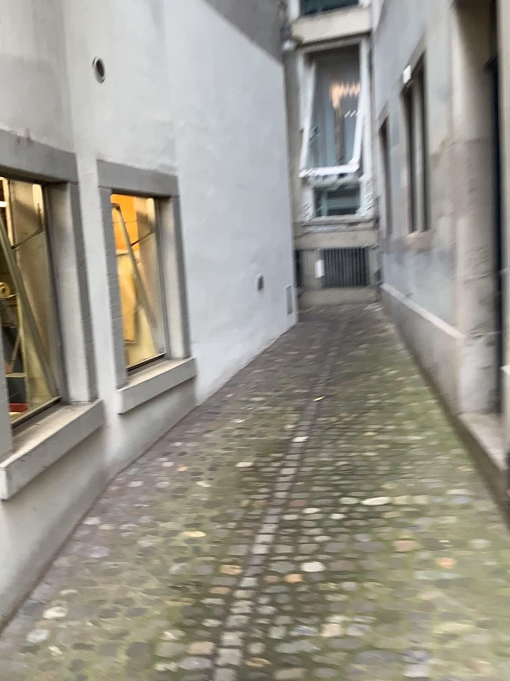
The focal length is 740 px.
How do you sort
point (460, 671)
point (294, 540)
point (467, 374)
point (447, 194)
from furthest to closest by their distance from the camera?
1. point (447, 194)
2. point (467, 374)
3. point (294, 540)
4. point (460, 671)

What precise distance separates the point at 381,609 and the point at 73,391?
81.3 inches

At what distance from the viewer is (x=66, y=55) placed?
383cm

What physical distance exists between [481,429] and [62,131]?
8.51 ft

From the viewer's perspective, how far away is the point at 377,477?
3955mm

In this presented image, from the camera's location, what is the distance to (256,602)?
2872 millimetres

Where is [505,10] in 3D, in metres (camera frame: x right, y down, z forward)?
(1.00, -1.31, 2.89)

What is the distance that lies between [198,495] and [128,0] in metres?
3.15

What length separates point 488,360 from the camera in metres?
3.67

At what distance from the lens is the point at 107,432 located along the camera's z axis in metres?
4.13

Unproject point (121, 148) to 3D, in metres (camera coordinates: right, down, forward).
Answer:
(-0.80, -1.15, 4.46)

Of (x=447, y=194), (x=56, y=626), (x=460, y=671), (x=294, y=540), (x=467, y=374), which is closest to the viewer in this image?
(x=460, y=671)

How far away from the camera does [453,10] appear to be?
4.05 meters

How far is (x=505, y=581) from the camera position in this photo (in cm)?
285

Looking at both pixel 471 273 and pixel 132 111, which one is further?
pixel 132 111

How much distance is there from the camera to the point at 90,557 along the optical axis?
131 inches

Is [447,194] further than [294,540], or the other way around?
[447,194]

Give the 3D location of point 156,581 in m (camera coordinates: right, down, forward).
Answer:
(-0.41, 1.00, 3.08)

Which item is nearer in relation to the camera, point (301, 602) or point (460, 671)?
point (460, 671)

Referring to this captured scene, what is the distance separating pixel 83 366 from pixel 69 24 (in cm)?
181

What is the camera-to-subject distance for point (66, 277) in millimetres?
3959

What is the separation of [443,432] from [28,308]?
2.55 metres

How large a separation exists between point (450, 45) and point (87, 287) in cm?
245
